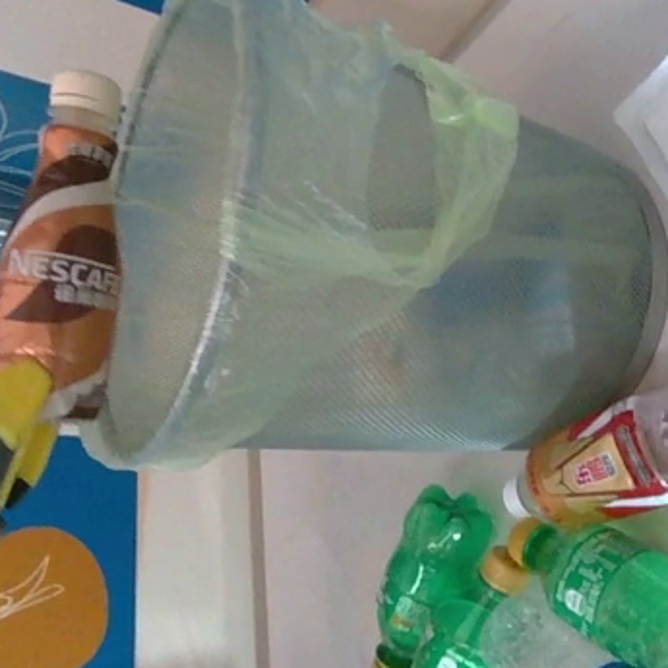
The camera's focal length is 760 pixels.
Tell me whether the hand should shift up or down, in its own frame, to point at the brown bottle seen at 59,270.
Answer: It's down.
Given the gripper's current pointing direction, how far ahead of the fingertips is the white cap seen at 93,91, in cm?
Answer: About 29.8 centimetres along the axis.
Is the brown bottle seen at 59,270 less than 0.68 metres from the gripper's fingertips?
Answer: Yes
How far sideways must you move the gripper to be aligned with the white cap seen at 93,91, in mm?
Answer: Looks like 125 millimetres left.
